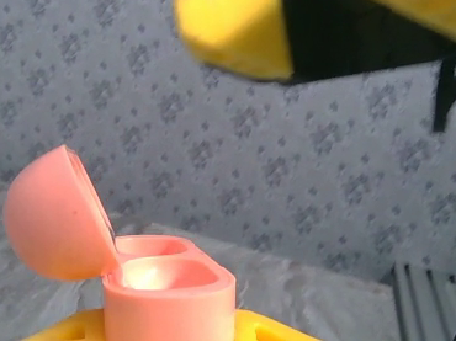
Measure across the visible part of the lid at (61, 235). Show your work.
Physical size ≈ 1.9 cm
Opposite edges: (29, 166), (81, 278)
Size in pixels = √((81 − 29)² + (278 − 166)²) = 123 px
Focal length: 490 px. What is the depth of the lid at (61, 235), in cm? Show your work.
Depth = focal length × physical size / size in pixels = 490 × 1.9 / 123 = 7.6 cm
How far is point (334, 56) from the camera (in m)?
0.211
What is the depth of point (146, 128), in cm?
76.6
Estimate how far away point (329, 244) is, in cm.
72.7
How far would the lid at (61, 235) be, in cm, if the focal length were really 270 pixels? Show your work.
Depth = focal length × physical size / size in pixels = 270 × 1.9 / 123 = 4.2 cm
